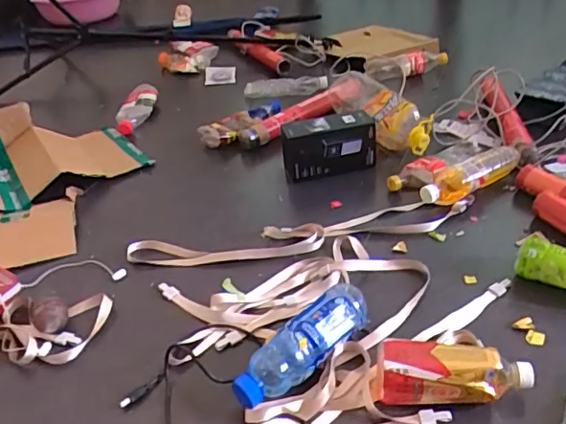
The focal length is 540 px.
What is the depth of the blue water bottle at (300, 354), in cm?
70.4
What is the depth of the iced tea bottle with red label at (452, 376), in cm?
65.4
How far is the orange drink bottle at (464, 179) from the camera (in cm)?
102.5
